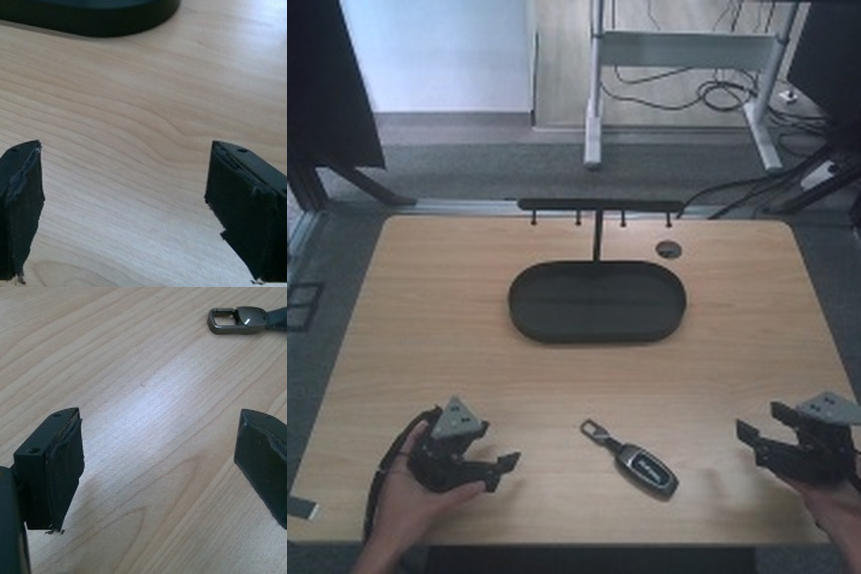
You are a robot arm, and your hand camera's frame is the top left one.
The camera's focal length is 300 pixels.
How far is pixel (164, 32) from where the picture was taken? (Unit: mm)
~290 millimetres.
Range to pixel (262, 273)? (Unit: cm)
~7.6 centimetres.
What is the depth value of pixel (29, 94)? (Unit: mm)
~233 millimetres.
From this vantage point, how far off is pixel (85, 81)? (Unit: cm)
~24.5 centimetres.
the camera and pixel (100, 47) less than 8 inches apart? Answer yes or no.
No.
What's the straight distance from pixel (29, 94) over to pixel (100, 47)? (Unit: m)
~0.083 metres.
